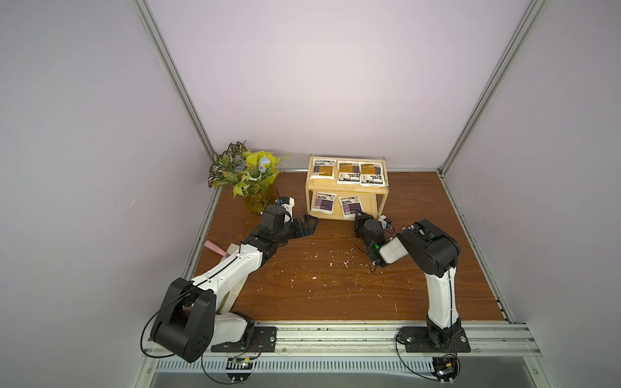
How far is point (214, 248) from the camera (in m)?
0.942
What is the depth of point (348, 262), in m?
0.921
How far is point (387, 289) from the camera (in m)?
0.857
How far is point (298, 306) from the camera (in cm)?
82.3
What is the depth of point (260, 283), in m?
0.875
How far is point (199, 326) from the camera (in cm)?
41.5
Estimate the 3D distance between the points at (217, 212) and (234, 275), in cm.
65.8
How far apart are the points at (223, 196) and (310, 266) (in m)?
0.573
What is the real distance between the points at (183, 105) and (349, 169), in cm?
72.3
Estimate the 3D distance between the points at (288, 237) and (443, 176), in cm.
95.9
